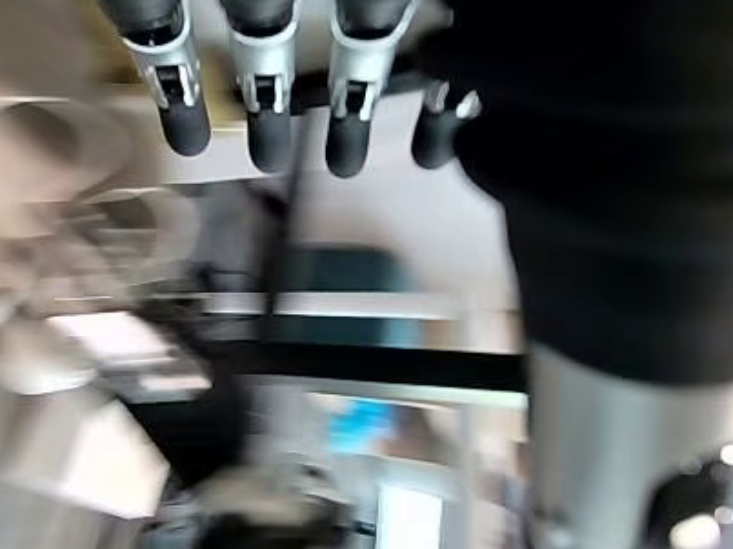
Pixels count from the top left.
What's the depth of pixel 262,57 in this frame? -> 146 mm.
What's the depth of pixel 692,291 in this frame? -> 95 mm.
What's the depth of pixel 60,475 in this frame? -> 733 mm.
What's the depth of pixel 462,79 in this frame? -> 64 mm.
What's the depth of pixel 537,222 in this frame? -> 94 mm.
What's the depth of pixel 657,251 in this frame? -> 88 mm.
